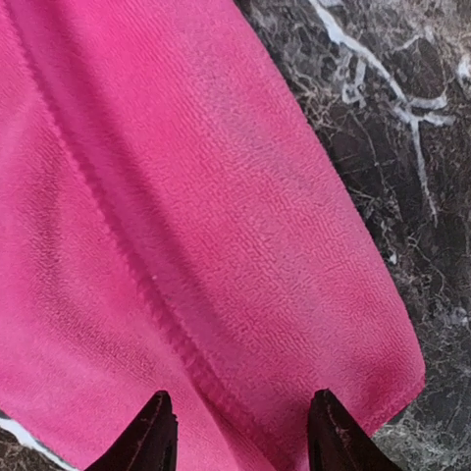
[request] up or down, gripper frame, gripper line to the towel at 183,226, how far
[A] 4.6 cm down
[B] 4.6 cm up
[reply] B
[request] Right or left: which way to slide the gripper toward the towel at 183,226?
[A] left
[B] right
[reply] A
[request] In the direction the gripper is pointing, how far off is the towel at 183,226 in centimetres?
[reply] 3.1 cm
